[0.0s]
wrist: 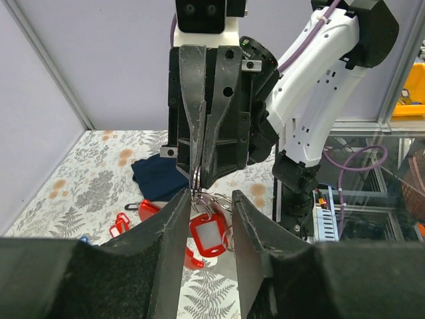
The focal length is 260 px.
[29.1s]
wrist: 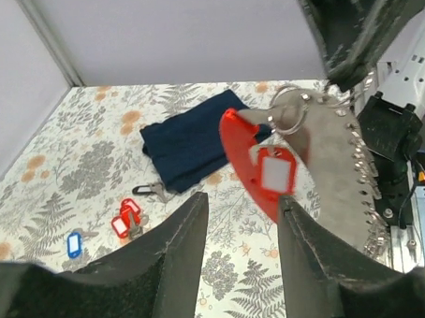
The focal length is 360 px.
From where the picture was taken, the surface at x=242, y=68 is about 86.8 cm away.
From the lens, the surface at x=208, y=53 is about 86.5 cm away.
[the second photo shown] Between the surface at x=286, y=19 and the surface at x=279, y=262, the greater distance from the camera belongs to the surface at x=286, y=19.
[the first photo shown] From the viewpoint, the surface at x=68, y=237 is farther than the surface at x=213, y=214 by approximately 49.8 cm.
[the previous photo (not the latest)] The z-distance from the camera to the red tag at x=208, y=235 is 16.2 cm.
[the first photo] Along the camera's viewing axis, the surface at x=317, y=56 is 34.1 cm out.
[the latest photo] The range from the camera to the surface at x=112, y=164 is 75.2 cm.
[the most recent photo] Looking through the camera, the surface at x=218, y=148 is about 67.8 cm away.
